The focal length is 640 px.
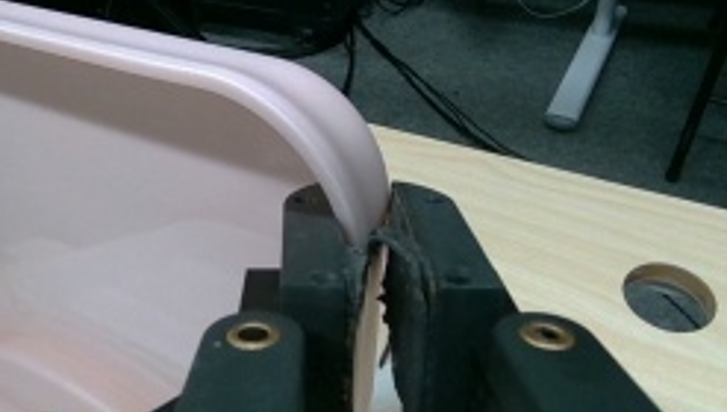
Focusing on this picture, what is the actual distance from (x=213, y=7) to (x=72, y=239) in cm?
158.1

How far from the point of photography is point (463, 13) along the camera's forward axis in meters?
1.799

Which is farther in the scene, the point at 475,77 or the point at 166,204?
the point at 475,77

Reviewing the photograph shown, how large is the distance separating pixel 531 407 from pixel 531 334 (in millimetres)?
12

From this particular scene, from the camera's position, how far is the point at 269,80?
0.107 metres

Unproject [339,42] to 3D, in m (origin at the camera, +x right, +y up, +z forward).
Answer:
(-0.067, 0.446, 1.738)

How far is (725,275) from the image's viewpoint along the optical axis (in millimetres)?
400

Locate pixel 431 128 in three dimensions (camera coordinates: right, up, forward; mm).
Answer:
(151, 179, 1482)

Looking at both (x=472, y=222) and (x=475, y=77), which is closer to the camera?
(x=472, y=222)

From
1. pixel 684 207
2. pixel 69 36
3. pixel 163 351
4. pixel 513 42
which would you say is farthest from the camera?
pixel 513 42

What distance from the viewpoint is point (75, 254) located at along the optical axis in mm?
198

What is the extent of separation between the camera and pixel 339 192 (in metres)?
0.098

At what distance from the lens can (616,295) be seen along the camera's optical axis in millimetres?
395

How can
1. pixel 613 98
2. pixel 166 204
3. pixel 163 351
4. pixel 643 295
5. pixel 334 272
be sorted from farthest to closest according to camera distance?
pixel 613 98, pixel 643 295, pixel 163 351, pixel 166 204, pixel 334 272

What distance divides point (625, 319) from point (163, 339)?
0.284 m

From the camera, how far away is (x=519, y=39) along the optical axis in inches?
66.49

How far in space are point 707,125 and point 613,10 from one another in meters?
0.356

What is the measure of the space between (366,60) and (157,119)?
156.2 cm

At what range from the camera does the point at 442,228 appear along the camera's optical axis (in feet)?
0.304

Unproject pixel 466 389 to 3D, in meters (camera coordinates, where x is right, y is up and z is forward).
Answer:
(0.012, -0.022, 0.079)

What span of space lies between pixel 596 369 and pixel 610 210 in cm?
40.1

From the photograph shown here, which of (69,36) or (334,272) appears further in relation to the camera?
(69,36)

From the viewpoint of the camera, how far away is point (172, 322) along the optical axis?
0.190 meters
